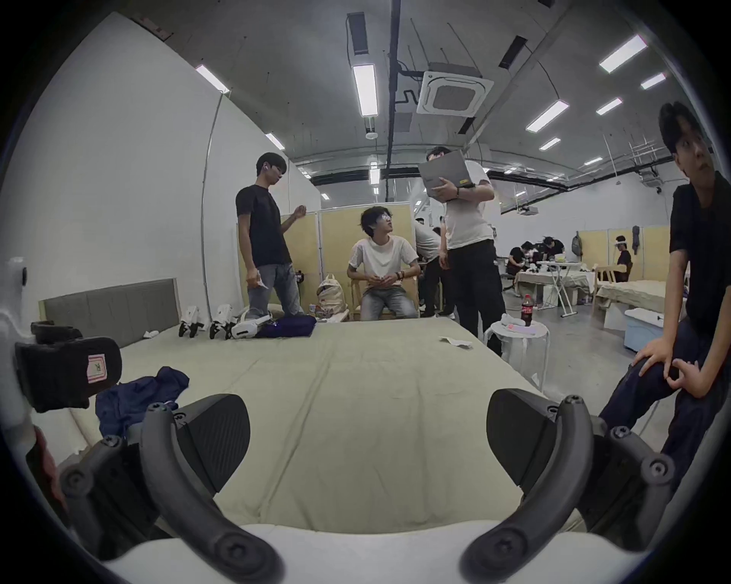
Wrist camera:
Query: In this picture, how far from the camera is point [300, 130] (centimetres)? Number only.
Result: 525.5
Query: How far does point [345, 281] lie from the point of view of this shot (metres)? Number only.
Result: 2.282
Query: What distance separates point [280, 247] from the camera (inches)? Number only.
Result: 56.4
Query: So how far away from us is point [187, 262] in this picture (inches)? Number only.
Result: 59.1
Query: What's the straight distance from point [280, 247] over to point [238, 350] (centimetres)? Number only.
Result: 82.9
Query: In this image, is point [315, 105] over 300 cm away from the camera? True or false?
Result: True
